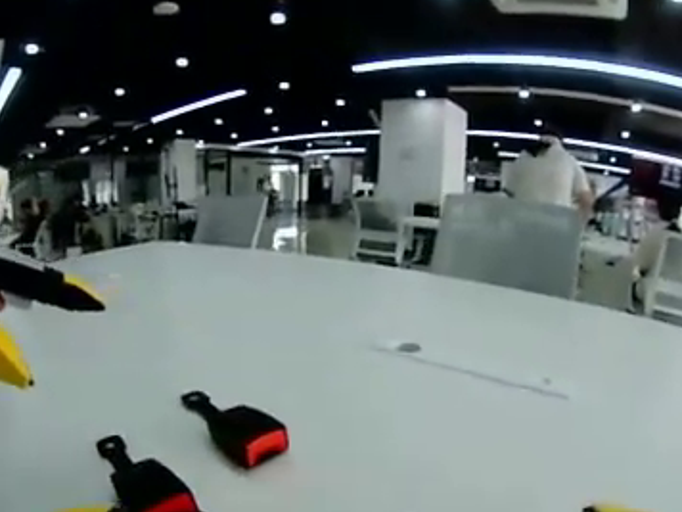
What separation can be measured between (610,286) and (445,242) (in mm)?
1927

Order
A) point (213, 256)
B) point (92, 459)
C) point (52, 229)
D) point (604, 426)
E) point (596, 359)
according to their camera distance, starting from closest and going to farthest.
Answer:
point (92, 459) < point (604, 426) < point (596, 359) < point (213, 256) < point (52, 229)

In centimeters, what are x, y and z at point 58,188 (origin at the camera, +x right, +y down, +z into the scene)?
(-467.3, -137.0, 556.8)

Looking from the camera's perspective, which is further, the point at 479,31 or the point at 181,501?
the point at 479,31

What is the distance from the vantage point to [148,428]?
0.35 m

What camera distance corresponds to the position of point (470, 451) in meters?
0.34

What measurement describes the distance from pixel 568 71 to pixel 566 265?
4.04m

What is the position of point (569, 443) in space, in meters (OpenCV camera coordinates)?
(0.245, 0.186, 0.344)

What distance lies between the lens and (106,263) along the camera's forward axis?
130.4cm

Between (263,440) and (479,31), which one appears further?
(479,31)

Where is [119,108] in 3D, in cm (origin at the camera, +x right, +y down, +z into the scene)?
(-334.1, -244.8, 533.8)

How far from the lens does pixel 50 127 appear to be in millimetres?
5206

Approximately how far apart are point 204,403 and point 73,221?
6.28 m

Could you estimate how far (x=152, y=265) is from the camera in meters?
1.23

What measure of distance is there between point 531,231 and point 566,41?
3.19 metres

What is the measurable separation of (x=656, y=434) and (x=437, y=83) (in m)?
5.46

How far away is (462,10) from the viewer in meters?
3.03

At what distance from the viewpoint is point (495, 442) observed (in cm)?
35.3

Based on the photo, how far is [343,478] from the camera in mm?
301

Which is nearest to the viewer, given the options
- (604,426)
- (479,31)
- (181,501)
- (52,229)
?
(181,501)

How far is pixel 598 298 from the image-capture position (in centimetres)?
242.1

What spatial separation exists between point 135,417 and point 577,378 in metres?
0.59

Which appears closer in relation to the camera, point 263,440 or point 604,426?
point 263,440
